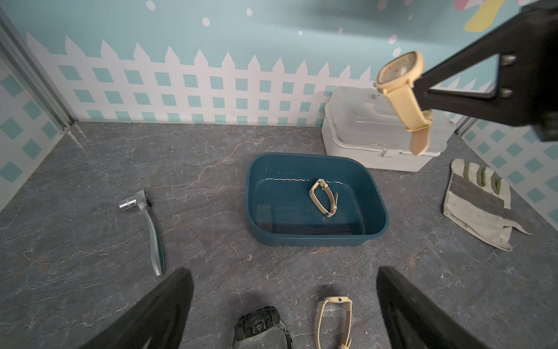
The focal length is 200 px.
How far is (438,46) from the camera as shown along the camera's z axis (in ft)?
1.674

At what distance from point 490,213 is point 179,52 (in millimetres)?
790

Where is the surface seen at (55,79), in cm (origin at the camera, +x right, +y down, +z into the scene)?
(-49.5, -18.1, 42.5)

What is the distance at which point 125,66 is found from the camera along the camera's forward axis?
42.9 cm

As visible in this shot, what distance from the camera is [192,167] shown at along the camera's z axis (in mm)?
421

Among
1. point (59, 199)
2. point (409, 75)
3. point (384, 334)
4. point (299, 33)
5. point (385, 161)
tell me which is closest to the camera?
point (409, 75)

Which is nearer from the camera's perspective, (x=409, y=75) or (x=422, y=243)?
(x=409, y=75)

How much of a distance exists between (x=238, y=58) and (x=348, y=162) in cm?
33.5

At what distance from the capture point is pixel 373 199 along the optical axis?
37.4cm

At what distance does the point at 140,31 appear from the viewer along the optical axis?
1.290ft

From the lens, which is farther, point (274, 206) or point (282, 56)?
point (282, 56)

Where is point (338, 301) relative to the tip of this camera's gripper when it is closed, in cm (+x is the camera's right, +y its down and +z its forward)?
(8.0, 12.4, 17.9)

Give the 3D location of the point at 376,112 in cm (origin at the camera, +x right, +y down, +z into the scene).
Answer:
(20.5, -11.2, 42.1)

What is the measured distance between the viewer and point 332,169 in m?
0.422

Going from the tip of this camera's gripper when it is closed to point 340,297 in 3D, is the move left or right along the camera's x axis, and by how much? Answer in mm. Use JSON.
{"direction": "right", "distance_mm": 84}

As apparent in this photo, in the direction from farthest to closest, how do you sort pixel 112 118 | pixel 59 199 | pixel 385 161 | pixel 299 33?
pixel 112 118
pixel 385 161
pixel 299 33
pixel 59 199

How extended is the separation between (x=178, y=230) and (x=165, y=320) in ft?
0.942

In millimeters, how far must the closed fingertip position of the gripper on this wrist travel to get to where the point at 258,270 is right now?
242

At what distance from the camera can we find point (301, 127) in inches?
22.29

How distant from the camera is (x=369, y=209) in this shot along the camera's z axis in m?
0.384

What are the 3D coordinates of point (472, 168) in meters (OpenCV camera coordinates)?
(0.533, -0.001, 0.545)

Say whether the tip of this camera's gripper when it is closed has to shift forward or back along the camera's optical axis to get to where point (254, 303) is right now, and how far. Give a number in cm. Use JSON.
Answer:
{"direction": "forward", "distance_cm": 18.8}

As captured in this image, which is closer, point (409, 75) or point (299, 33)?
point (409, 75)

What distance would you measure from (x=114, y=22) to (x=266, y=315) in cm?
54.8

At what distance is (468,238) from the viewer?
1.337ft

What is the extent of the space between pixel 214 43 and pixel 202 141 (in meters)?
0.204

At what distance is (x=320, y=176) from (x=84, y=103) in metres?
0.587
